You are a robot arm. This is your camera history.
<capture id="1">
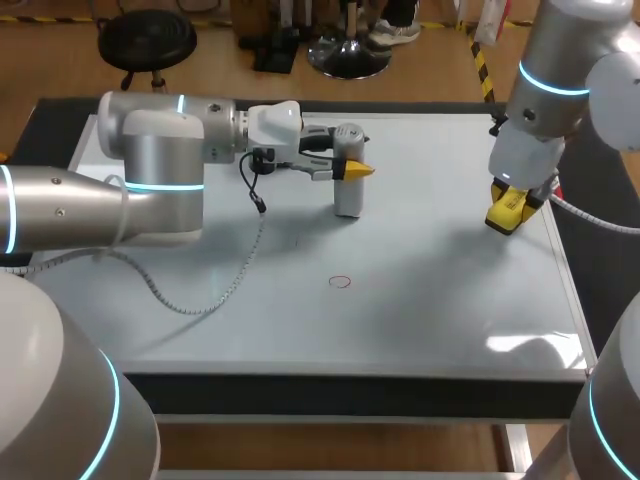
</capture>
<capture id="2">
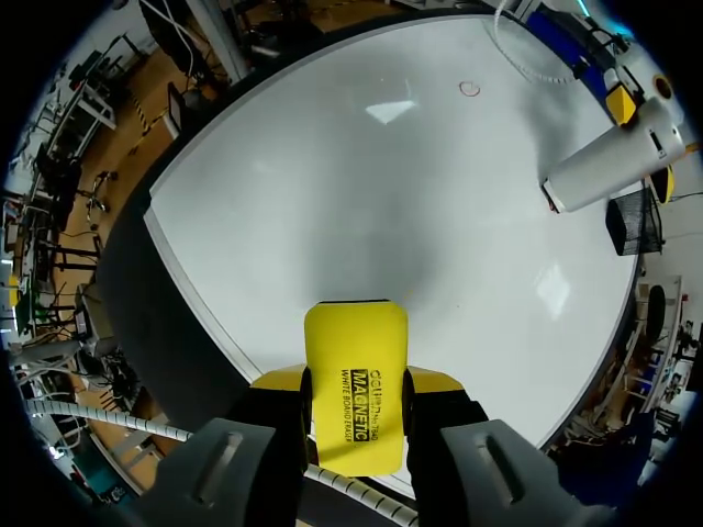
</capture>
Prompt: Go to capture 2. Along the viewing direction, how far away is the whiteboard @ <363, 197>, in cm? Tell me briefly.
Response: The range from the camera to the whiteboard @ <363, 197> is 18.0 centimeters.

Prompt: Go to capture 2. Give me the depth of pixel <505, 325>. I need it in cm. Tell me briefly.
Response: Pixel <505, 325> is at a depth of 17.7 centimeters.

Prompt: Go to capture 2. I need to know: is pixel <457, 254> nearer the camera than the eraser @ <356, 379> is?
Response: No.

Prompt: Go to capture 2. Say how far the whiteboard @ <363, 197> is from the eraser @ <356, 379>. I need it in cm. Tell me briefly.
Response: Between the whiteboard @ <363, 197> and the eraser @ <356, 379>, the distance is 13.8 centimeters.

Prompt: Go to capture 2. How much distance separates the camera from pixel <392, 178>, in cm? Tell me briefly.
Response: Measured from the camera, pixel <392, 178> is 18.1 centimeters away.

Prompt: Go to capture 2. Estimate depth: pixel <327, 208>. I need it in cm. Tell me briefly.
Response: From the lens, pixel <327, 208> is about 17.9 centimeters away.

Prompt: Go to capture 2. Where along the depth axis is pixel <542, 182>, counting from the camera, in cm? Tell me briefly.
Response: Along the camera's viewing axis, pixel <542, 182> is 18.4 centimeters out.

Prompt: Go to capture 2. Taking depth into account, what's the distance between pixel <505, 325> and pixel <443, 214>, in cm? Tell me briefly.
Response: As the crow flies, pixel <505, 325> to pixel <443, 214> is 11.7 centimeters.

